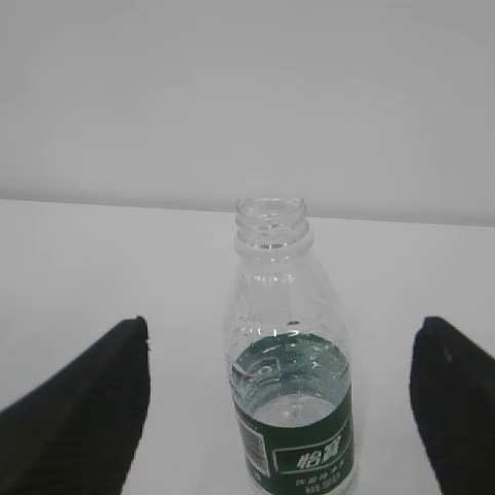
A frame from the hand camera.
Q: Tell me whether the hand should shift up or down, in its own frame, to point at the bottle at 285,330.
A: down
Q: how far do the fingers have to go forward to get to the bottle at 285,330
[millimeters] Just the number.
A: 78
